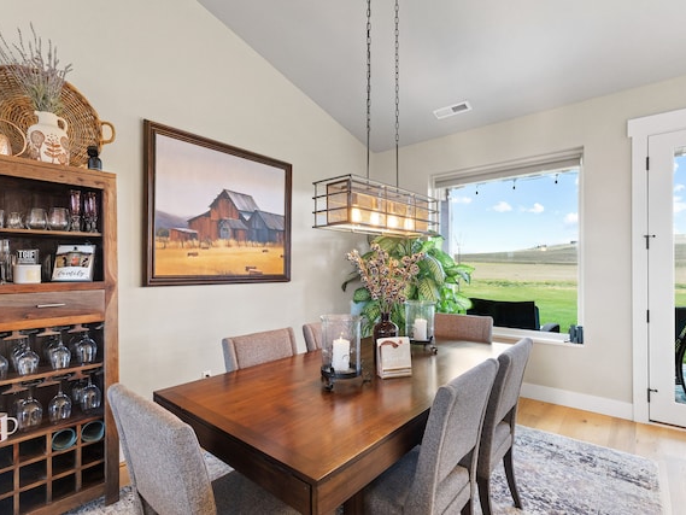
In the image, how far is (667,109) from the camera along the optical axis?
291 cm

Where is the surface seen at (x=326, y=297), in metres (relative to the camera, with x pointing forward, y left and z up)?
(3.91, 0.18, -0.42)

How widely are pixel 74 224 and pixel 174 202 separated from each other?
71 centimetres

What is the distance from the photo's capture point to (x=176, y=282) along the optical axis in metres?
2.58

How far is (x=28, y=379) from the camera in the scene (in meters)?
1.72

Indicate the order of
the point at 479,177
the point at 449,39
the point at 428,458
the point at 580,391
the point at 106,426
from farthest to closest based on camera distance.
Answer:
1. the point at 479,177
2. the point at 580,391
3. the point at 449,39
4. the point at 106,426
5. the point at 428,458

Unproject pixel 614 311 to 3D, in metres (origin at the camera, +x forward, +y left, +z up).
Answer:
(3.12, -2.25, -0.45)

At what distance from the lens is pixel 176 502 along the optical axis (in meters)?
1.00

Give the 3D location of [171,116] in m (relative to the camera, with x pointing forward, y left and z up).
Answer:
(2.58, 1.22, 1.01)

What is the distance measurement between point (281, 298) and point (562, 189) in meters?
2.87

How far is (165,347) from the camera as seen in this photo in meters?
2.54

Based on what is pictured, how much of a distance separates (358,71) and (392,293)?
2230 mm

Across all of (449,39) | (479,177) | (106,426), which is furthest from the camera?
(479,177)

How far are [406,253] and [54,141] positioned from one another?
9.70 ft

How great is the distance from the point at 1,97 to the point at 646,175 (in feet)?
14.2

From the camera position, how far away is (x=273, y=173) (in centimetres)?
331

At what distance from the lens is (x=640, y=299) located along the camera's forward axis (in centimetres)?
299

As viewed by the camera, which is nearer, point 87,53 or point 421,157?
point 87,53

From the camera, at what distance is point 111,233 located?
194 cm

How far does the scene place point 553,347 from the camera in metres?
3.41

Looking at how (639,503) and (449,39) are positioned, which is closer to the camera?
(639,503)

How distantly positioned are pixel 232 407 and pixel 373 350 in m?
1.06
